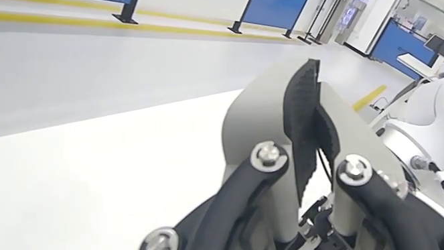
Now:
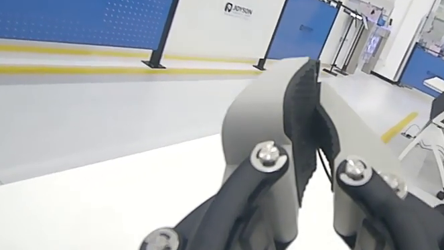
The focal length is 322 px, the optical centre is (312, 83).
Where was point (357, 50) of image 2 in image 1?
[333, 20]
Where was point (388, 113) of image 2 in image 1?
[358, 85]
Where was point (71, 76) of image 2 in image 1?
[38, 26]
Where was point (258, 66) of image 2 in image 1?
[233, 29]
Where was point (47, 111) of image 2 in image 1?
[15, 62]
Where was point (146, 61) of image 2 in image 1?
[117, 15]
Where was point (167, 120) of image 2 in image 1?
[142, 78]
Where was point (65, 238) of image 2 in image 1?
[91, 185]
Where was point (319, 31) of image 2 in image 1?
out of view
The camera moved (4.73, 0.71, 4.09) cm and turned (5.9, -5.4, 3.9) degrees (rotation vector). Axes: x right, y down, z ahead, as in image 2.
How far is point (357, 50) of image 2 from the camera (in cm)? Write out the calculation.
In image 1: (333, 20)
Lens distortion: small
Corrected for the turn = (333, 20) rotated by (-5.9, 5.4, -3.9) degrees = (360, 51)
Parallax in x = 360 - 357 = 3 px, too small to triangulate
Depth by eye ≈ 508.1 cm
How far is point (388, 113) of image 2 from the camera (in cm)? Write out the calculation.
In image 1: (358, 85)
Lens distortion: small
Corrected for the turn = (358, 85) rotated by (-5.9, 5.4, -3.9) degrees = (391, 114)
Parallax in x = 391 - 388 = 3 px, too small to triangulate
Depth by eye ≈ 367.8 cm
